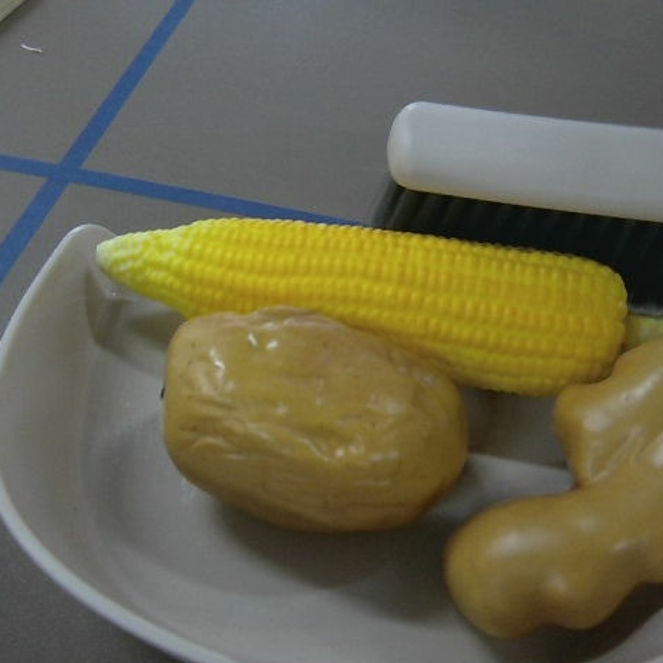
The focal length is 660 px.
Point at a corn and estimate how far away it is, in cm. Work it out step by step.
Position in the image: (507, 319)
Edges: (97, 259), (622, 336)
Size in pixels = sqrt((622 - 97)**2 + (336 - 259)**2) = 531 px
Physical size ~ 17.4 cm
Depth = focal length * physical size / size in pixels = 660 * 17.4 / 531 = 21.6 cm
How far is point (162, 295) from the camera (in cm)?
22.1
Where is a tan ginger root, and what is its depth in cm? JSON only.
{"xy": [542, 561], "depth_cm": 15.6}
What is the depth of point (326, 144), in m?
0.331
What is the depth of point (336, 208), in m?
0.303
